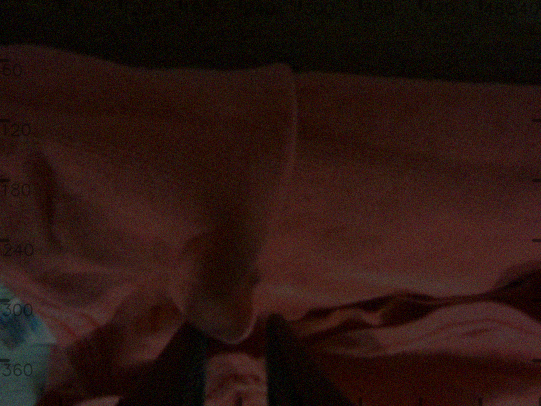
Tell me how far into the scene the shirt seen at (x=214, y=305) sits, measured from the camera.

approx. 3.2 in

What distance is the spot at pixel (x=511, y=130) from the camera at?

approx. 2.8 in

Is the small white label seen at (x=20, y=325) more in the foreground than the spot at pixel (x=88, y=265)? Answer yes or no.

no

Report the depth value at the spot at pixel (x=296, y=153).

approx. 2.5 in

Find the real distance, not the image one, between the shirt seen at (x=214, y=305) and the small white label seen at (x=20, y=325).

approx. 2.8 in

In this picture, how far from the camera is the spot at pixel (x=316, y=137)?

approx. 2.5 in

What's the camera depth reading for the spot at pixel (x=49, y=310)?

approx. 3.3 in

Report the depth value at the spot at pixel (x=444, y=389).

approx. 5.2 in

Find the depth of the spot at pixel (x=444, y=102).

approx. 2.7 in

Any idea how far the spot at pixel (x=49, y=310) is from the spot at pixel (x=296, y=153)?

approx. 2.8 in

